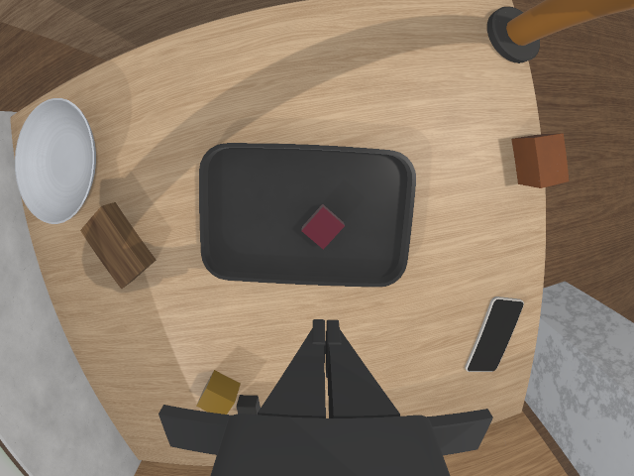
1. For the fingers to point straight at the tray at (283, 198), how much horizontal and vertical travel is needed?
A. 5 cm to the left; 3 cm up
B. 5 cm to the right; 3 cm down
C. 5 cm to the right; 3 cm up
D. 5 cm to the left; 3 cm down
A
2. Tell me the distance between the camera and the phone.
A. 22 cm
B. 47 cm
B
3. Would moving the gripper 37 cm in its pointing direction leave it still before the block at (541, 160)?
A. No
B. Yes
A
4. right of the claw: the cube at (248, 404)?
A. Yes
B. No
B
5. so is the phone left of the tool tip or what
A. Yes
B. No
B
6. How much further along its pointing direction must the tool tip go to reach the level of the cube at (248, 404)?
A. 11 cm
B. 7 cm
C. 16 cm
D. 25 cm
D
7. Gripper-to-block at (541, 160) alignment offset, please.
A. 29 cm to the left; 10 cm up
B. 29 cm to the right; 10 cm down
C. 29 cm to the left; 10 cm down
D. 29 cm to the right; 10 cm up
D
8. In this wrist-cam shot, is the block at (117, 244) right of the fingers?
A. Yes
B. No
B
